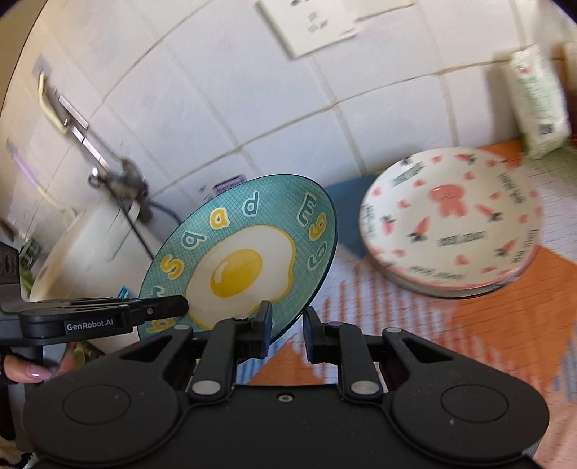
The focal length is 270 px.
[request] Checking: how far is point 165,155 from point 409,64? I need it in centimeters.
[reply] 38.9 cm
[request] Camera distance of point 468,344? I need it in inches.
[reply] 6.9 in
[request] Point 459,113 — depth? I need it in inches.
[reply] 10.8 in
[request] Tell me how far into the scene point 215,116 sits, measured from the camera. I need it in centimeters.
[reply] 33.8 cm
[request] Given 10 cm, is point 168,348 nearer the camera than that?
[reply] yep
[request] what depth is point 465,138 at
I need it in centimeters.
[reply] 29.8 cm
